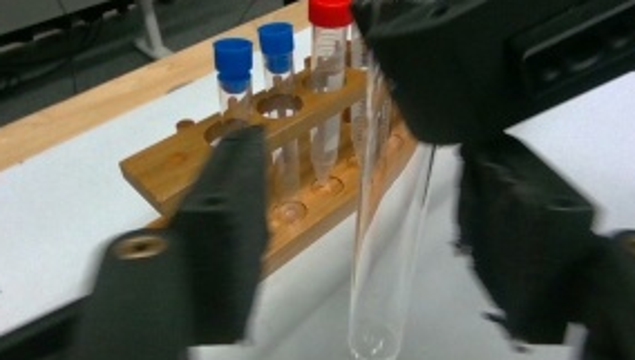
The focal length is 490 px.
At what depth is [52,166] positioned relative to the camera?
1.122 feet

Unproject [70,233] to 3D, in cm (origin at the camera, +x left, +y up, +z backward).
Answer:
(14.8, -3.2, -29.2)

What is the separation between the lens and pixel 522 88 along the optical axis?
0.205 ft

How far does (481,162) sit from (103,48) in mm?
2097

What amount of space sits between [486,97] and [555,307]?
37 millimetres

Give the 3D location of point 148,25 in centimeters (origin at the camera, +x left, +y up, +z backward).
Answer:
(60.9, 55.6, -171.6)

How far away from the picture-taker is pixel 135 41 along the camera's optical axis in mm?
1896

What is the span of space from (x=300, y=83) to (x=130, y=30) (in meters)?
2.023

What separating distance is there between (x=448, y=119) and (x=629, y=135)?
341 millimetres

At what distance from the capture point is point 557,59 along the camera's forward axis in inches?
2.35

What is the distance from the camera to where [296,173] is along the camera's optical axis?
264mm

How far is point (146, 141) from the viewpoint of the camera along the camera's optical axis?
35.9 centimetres

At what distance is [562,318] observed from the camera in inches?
3.07

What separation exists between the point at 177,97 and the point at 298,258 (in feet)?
0.675

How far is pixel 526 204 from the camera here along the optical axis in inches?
2.82

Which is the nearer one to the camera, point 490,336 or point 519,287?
point 519,287

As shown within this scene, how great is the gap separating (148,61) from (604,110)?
5.674ft

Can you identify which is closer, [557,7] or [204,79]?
[557,7]

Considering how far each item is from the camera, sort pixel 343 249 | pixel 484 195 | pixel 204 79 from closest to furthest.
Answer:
pixel 484 195, pixel 343 249, pixel 204 79

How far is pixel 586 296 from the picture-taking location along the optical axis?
0.073 m

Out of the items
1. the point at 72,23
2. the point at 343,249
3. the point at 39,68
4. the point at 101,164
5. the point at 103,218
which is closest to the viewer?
the point at 343,249

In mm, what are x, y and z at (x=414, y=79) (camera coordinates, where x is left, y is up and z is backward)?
(-13, 14, -66)

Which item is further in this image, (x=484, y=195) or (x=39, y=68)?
(x=39, y=68)
